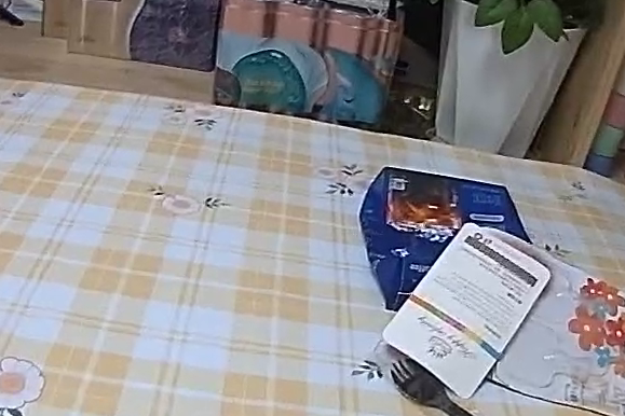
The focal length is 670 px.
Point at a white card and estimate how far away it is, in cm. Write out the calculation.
Pixel: (480, 288)
Endpoints: (424, 277), (512, 337)
Size in pixels = √((512 − 424)² + (337 − 277)²) = 107 px
Physical size ≈ 7.0 cm
Depth = focal length × physical size / size in pixels = 670 × 7.0 / 107 = 43.8 cm
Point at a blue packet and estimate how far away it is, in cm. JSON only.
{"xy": [409, 215], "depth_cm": 54.5}
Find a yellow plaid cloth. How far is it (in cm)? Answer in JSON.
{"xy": [8, 268], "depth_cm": 40.5}
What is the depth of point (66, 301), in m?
0.395
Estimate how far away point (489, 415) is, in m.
0.396
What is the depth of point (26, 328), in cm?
36.5
